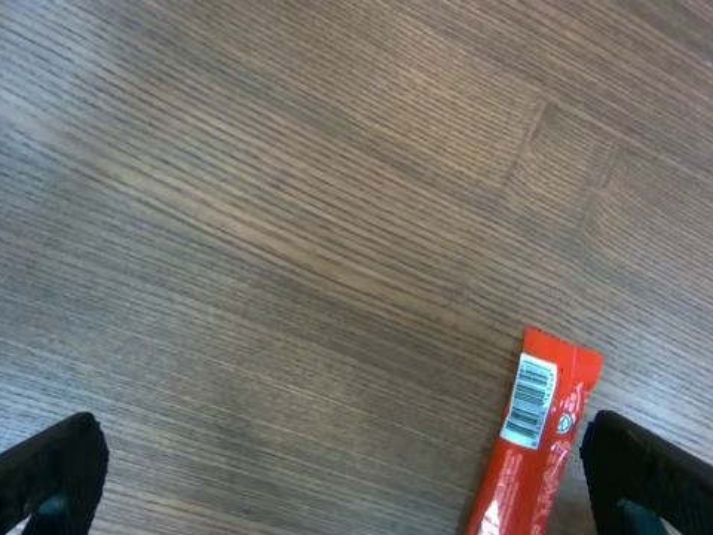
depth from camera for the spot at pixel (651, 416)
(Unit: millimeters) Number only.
199
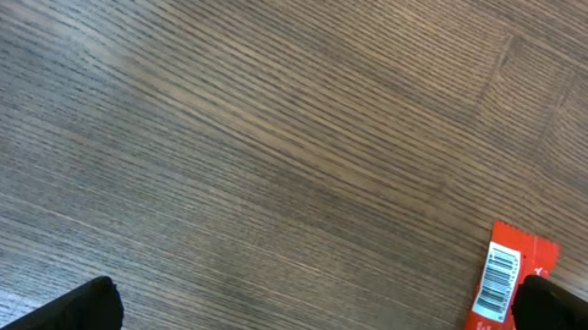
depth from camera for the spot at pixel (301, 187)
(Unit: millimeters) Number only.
169
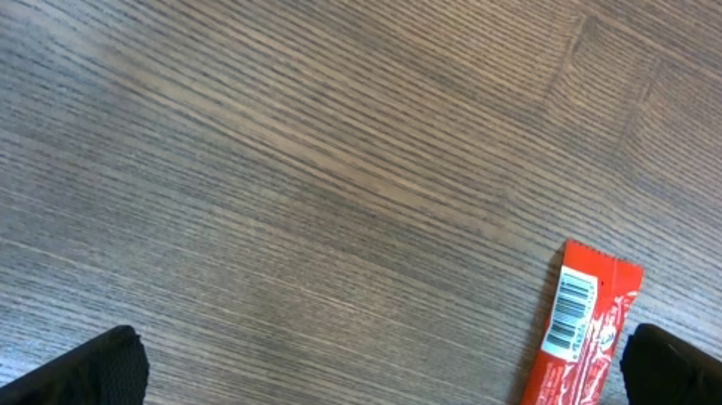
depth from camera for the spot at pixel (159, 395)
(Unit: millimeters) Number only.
166
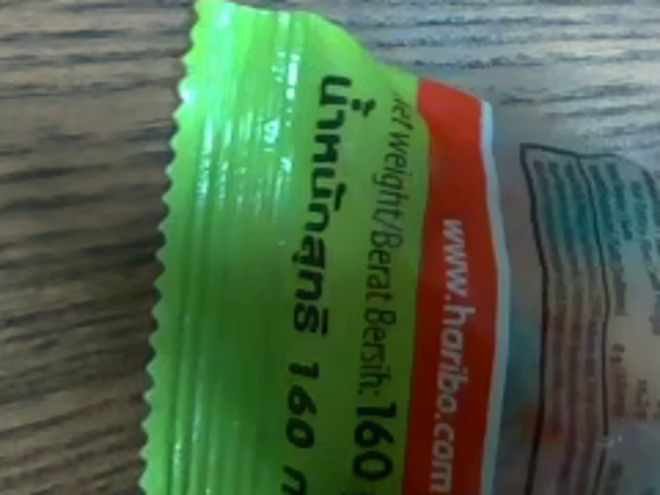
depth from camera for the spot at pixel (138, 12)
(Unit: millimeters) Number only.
95
